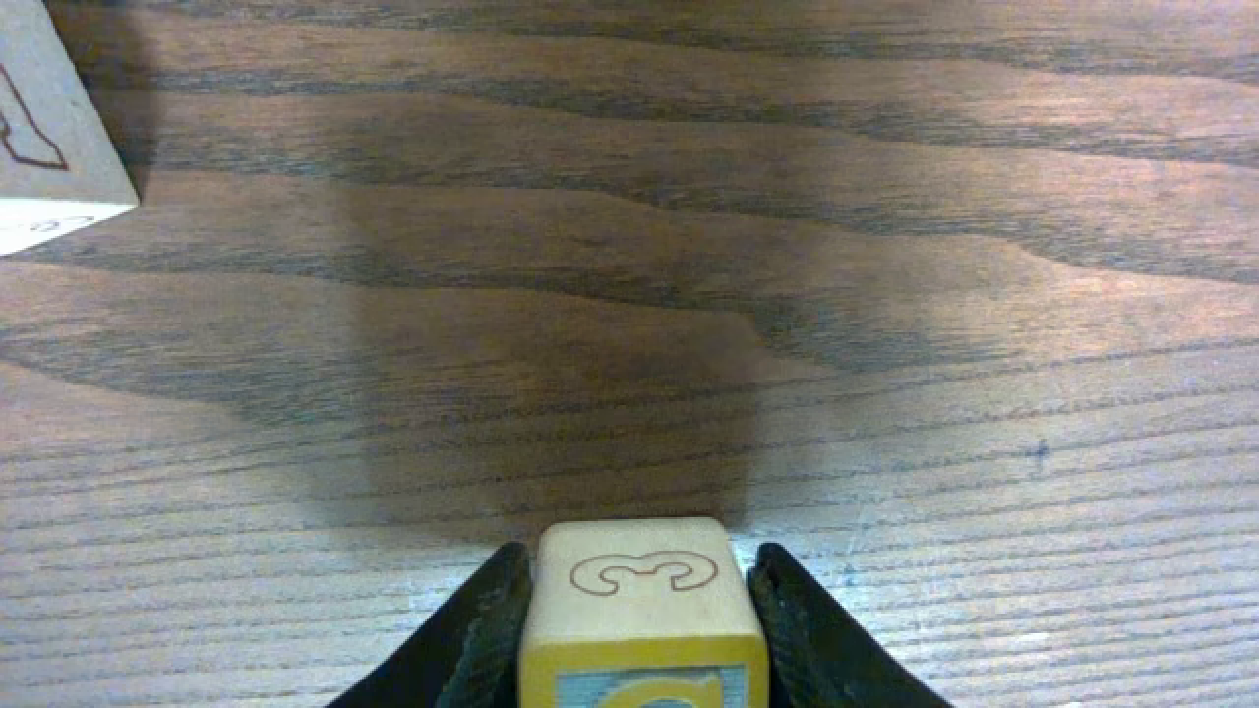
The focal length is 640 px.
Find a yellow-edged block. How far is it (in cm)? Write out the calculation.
Position in the image: (644, 636)
Edge pixels: (530, 612), (754, 612)
Size in the image = 754 - 530 = 224 px
Actual size: about 2.8 cm
Depth = focal length * actual size / size in the image = 640 * 2.8 / 224 = 8.0 cm
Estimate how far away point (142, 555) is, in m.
0.099
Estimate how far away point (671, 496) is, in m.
0.103
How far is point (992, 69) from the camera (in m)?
0.093
